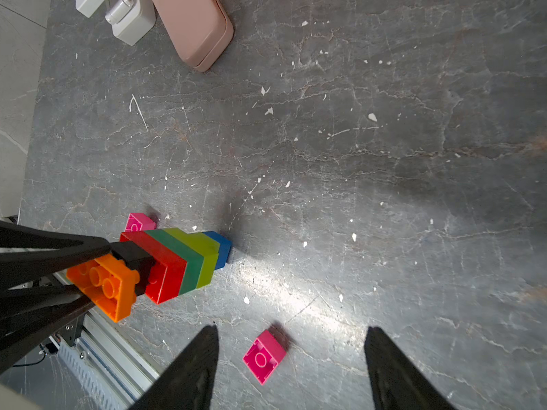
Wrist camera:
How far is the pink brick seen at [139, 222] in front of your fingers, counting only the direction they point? Approximately 8.0 inches.
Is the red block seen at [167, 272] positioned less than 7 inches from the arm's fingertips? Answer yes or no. Yes.
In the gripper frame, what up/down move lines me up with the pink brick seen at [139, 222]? Down by 2.7 inches.
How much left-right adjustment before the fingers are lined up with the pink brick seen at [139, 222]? Left by 8.3 inches.
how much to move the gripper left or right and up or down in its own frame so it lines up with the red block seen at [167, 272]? Left by 4.0 inches / down by 1.4 inches.
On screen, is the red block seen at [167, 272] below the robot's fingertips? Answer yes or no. No.
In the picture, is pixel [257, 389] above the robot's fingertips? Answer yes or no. No.
